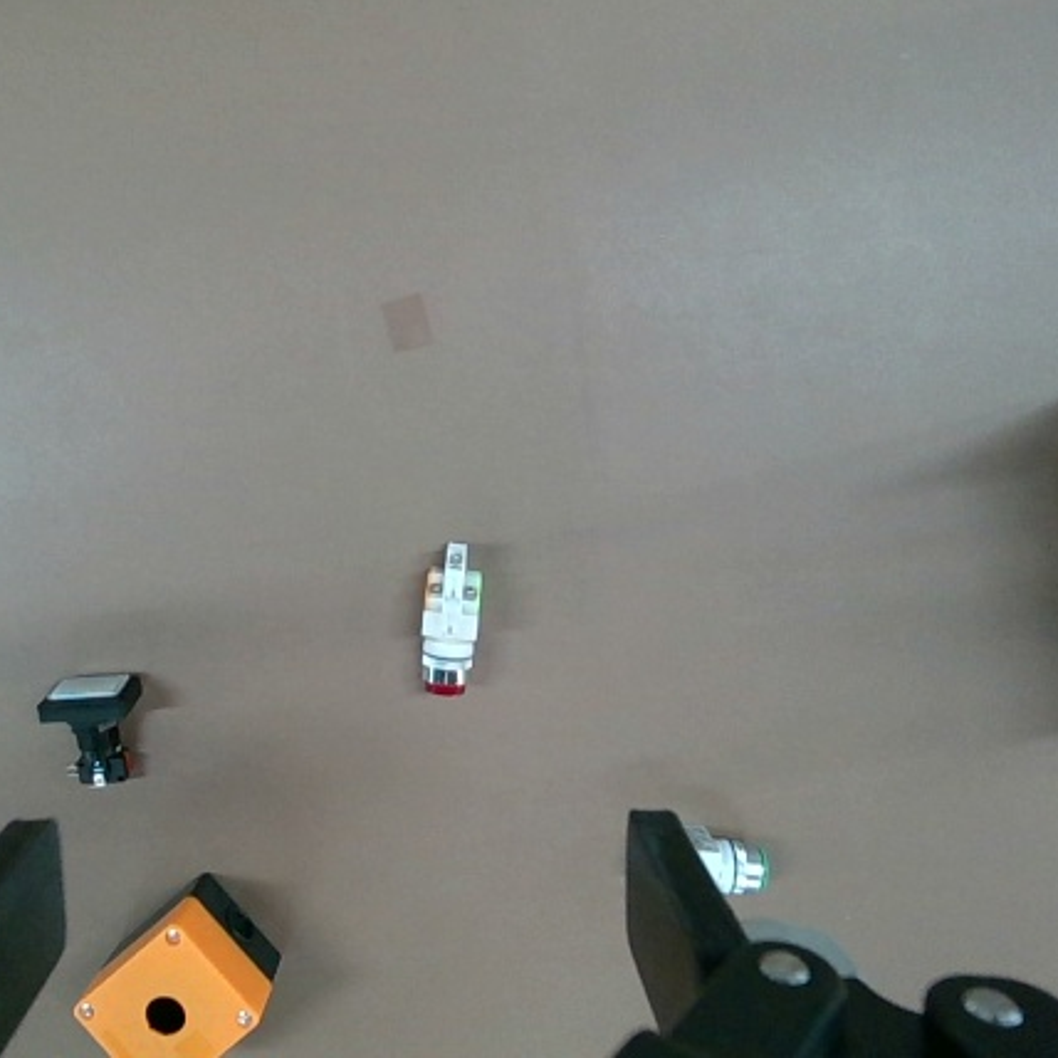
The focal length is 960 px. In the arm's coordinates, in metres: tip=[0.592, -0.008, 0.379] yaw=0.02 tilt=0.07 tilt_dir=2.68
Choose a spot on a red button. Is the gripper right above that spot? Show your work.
Red button: at (446, 621)
Spot straight below the gripper: (438, 547)
Offset right in the image ≈ 0.005 m
Offset up in the image ≈ -0.036 m
Image right, in the arm's axes = (cos(yaw), sin(yaw)) = (cos(0.02), sin(0.02)) = (1.000, 0.020)
Image up, in the arm's axes = (-sin(yaw), cos(yaw)) = (-0.020, 1.000)
Move = offset right * image right + offset up * image up = 0.005 * (1.000, 0.020) + (-0.036) * (-0.020, 1.000) = (0.006, -0.036) m
New position = tip + move = (0.592, -0.008) + (0.006, -0.036) = (0.598, -0.044) m
Length of the move = sqrt(0.006^2 + (-0.036)^2) = 0.036 m
Lined up (within 0.02 m)? 0.036 >= 0.02, so no
